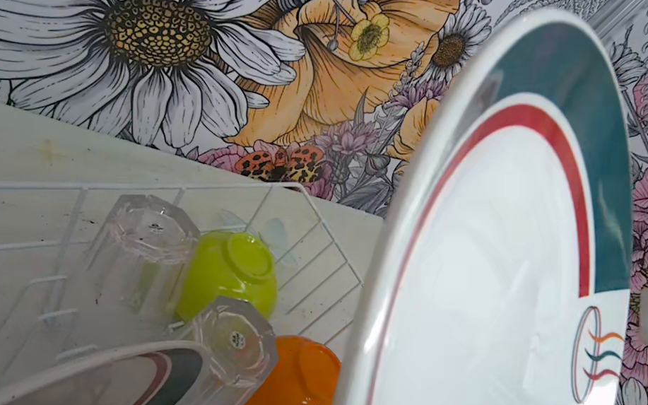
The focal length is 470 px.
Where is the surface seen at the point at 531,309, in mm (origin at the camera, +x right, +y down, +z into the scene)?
(81, 39, 178)

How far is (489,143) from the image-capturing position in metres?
0.133

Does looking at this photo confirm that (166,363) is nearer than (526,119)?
No

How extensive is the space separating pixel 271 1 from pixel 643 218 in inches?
23.40

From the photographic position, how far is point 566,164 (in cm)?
16.8

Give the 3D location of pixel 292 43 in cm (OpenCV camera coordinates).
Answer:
(-3.6, -17.9, 58.9)

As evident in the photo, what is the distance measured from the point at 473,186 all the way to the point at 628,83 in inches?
29.51

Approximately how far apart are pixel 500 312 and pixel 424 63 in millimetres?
585

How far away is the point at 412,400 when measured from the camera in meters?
0.125

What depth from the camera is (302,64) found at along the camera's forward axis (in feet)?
2.022

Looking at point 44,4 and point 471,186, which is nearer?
point 471,186

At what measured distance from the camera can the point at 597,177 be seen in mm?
181

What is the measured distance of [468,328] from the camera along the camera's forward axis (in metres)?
0.147

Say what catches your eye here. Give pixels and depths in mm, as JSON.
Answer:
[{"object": "lime-green bowl", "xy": [230, 271], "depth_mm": 434}, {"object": "orange bowl", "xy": [288, 386], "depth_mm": 402}]

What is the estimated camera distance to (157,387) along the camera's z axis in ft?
0.927

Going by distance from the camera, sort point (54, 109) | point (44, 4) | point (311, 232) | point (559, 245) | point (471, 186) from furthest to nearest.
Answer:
point (311, 232)
point (54, 109)
point (44, 4)
point (559, 245)
point (471, 186)

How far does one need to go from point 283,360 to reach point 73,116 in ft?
1.161

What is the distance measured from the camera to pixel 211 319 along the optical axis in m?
0.342
